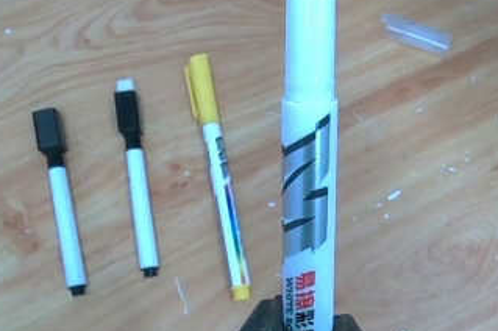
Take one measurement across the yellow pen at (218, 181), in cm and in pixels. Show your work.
True size: about 14.0 cm
Endpoints: (194, 57), (242, 299)
Size in the image = sqrt((242 - 194)^2 + (299 - 57)^2) = 247 px
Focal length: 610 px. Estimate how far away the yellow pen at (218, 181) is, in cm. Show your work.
Distance = focal length * true size / size in the image = 610 * 14.0 / 247 = 34.6 cm
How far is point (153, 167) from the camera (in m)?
0.34
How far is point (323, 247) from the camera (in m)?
0.11
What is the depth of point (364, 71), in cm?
36.2
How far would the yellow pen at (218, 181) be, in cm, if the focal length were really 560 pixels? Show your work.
Distance = focal length * true size / size in the image = 560 * 14.0 / 247 = 31.7 cm
